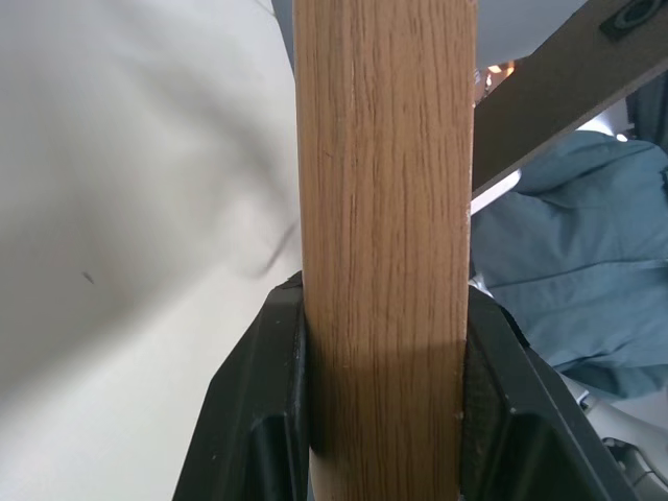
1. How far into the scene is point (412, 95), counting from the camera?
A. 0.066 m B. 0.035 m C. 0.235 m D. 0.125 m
A. 0.066 m
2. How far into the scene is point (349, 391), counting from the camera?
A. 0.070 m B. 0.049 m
A. 0.070 m
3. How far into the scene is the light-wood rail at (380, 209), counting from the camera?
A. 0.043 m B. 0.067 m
B. 0.067 m
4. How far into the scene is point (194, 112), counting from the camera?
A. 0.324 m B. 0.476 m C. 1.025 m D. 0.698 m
A. 0.324 m
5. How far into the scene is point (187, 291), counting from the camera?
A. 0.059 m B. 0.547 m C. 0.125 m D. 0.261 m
D. 0.261 m
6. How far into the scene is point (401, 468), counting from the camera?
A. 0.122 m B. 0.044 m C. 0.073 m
C. 0.073 m
